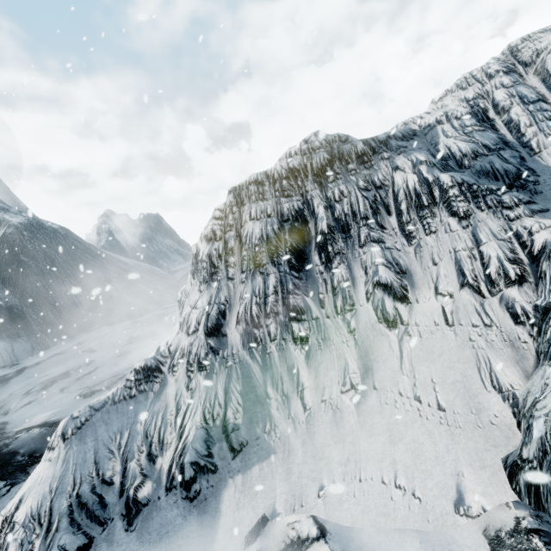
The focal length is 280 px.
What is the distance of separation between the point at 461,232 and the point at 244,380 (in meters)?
4.54

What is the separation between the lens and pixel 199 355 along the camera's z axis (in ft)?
17.0

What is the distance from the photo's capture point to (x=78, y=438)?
14.8 feet

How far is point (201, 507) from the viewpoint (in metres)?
3.56

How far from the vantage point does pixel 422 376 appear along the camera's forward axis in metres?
3.86

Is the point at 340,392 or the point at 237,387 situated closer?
the point at 340,392

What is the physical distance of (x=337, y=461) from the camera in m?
3.49

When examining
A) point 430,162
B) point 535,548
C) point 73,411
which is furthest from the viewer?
point 73,411

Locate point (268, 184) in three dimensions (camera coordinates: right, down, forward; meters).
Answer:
(-0.18, -2.23, 6.77)

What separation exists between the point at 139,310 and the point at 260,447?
71.7ft

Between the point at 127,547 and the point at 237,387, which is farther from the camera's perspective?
the point at 237,387

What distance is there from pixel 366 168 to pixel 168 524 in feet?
23.5

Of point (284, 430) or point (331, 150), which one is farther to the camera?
point (331, 150)

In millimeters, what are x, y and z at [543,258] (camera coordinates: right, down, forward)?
(3825, -239, 3930)

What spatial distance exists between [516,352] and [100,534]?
580 cm

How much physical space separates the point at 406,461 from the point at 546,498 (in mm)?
1172

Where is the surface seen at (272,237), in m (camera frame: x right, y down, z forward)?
(-0.07, -0.83, 5.99)

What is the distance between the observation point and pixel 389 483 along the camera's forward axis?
3084 millimetres

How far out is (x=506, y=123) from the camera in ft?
20.3

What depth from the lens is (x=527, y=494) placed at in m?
2.55

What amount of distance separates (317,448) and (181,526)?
193 centimetres

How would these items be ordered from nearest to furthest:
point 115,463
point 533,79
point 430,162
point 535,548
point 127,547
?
point 535,548 → point 127,547 → point 115,463 → point 430,162 → point 533,79

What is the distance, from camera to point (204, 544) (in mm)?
3209
